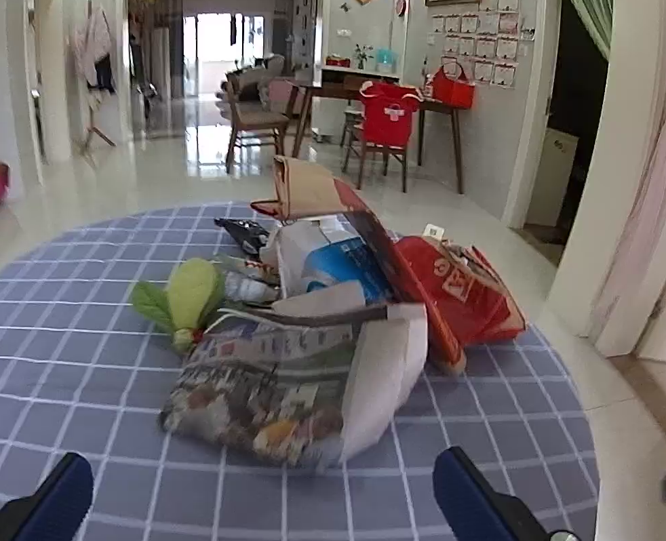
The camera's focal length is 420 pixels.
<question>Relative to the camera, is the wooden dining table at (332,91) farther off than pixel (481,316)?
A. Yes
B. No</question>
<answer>A</answer>
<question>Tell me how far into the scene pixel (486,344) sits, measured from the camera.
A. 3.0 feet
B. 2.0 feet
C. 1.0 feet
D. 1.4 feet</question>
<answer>C</answer>
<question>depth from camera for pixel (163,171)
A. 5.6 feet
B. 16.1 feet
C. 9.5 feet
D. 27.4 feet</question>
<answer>C</answer>
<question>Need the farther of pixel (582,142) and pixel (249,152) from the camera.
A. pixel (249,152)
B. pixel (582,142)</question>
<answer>A</answer>
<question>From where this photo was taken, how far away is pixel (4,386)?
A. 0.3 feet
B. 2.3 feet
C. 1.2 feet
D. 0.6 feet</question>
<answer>D</answer>
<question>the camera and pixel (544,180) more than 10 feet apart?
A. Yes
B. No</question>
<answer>B</answer>
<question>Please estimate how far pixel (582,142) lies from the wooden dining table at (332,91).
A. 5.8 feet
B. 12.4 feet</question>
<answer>A</answer>
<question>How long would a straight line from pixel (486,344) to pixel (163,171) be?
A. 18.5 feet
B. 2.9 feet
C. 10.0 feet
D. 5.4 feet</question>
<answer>C</answer>
